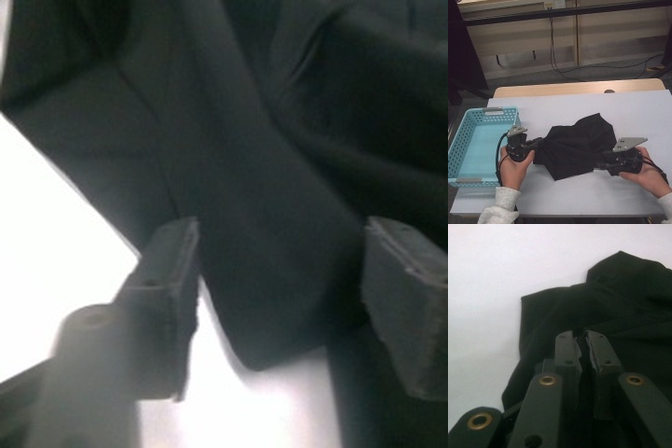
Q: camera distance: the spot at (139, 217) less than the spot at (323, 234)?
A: No.
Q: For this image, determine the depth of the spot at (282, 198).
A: 126 mm.
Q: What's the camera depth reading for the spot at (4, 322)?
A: 140 mm.
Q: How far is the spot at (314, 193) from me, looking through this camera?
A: 122 mm.
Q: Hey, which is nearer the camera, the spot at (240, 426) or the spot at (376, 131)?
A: The spot at (240, 426).
